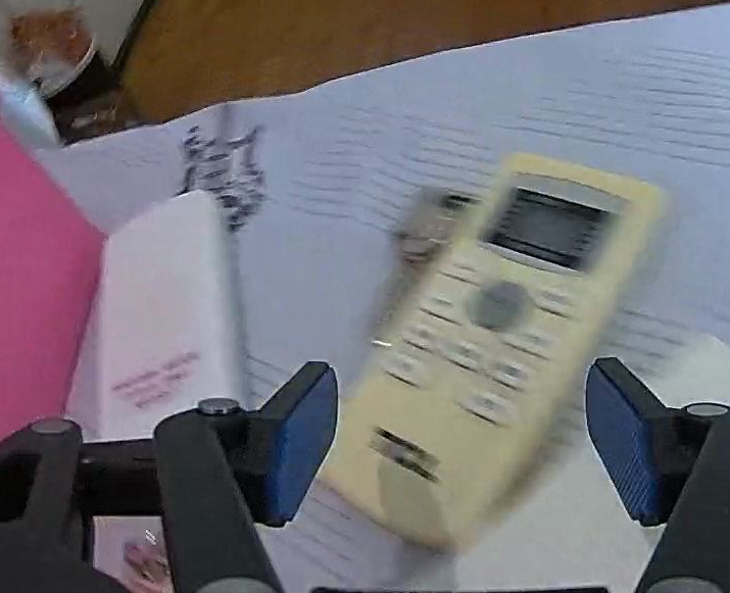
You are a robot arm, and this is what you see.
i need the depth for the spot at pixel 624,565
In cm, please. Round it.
15 cm.
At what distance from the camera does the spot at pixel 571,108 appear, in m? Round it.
0.25 m.
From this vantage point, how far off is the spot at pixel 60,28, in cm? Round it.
159 cm.
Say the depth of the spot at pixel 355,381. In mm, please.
226 mm.
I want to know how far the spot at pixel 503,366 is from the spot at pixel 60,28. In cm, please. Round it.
171 cm.
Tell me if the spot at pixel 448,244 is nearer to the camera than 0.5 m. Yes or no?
Yes.
